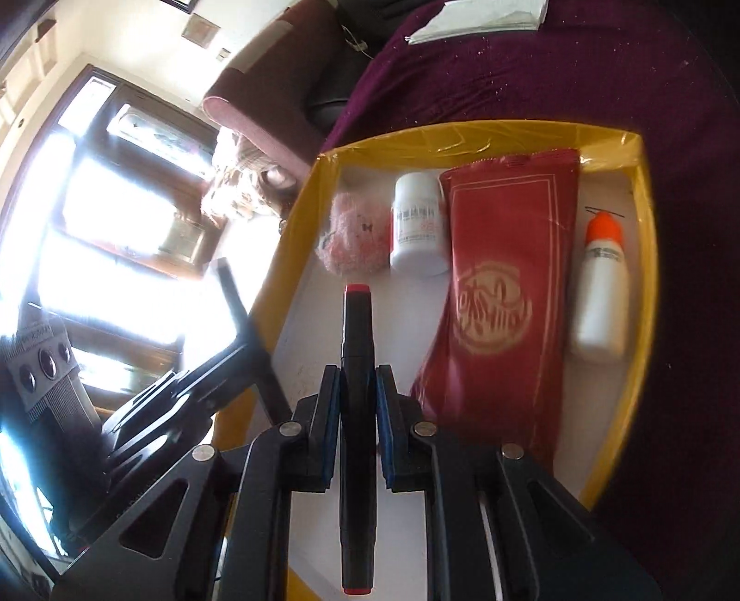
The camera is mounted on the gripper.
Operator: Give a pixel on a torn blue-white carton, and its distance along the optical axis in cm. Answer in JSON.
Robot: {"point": null, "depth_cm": null}
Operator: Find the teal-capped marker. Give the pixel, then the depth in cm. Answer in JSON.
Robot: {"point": null, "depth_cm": null}
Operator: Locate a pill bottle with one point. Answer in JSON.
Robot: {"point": [419, 227]}
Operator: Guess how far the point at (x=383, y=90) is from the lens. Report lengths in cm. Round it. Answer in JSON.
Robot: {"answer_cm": 25}
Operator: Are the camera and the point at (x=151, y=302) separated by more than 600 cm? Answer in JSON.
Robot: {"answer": false}
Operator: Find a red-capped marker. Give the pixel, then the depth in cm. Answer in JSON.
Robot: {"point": [357, 370], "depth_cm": 12}
